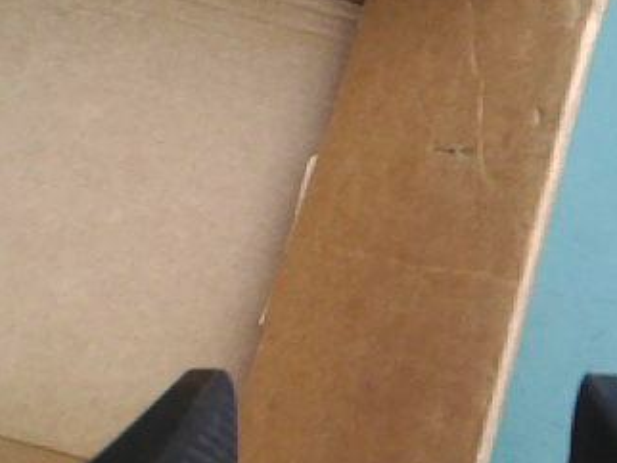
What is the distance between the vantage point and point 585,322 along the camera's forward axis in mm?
322

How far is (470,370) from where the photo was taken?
21.6cm

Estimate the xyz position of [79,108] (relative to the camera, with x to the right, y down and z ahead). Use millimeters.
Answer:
(-78, -43, 332)

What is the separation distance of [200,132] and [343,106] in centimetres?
5.3

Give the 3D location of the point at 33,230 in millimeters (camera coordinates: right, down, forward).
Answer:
(-92, -1, 329)

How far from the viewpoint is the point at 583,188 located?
327mm

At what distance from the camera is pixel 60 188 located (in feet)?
1.082

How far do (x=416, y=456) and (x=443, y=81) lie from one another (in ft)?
0.344

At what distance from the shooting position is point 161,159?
33.2 centimetres

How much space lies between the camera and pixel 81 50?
1.095ft

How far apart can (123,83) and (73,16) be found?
0.029 meters

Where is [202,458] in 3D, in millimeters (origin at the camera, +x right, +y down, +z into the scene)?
(-11, 24, 105)

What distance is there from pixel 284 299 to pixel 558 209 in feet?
0.335

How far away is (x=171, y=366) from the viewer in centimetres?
32.6

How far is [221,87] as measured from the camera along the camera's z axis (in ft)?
1.096

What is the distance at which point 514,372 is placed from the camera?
322mm

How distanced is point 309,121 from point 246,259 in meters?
0.053

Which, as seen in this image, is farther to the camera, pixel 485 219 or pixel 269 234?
pixel 269 234

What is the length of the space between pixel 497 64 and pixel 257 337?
5.17 inches

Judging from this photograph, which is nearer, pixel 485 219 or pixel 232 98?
pixel 485 219
